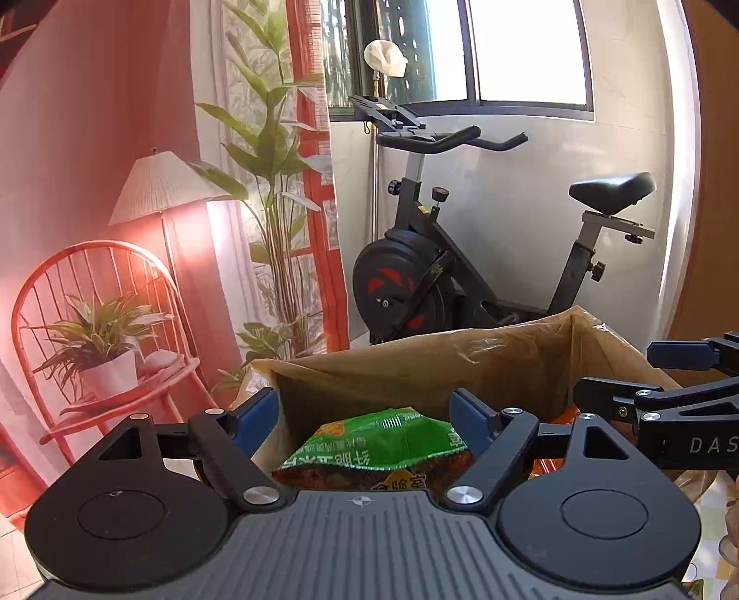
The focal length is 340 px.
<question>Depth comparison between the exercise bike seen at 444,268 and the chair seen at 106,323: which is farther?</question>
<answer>the exercise bike</answer>
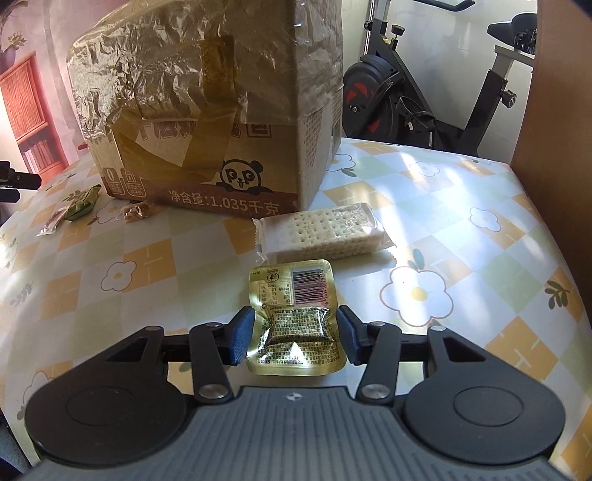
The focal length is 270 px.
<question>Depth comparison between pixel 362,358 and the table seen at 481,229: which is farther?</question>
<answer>the table seen at 481,229</answer>
